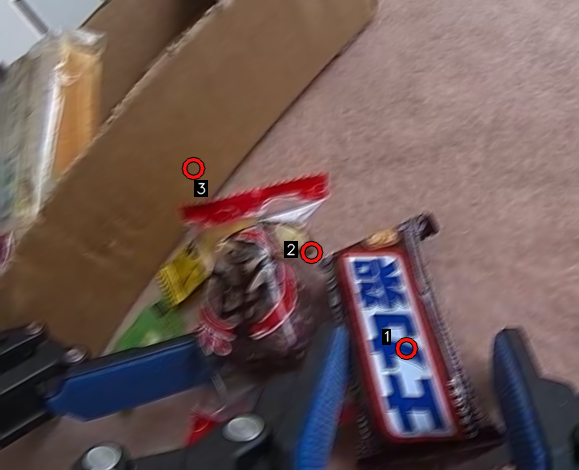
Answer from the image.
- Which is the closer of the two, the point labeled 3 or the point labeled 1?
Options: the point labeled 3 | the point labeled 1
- the point labeled 1
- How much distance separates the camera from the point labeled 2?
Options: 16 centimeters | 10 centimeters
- 16 centimeters
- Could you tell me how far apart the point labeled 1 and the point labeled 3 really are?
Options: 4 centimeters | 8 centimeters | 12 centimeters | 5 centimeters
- 12 centimeters
